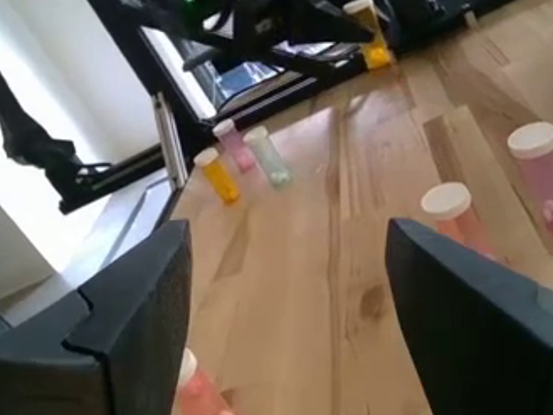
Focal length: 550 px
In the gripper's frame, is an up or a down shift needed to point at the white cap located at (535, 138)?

down

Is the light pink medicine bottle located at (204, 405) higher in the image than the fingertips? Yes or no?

no

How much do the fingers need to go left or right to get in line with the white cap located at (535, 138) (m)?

right: 0.153 m

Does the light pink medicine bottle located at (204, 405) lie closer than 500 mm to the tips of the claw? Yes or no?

yes

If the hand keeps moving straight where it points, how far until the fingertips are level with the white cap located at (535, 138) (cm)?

19.6 cm

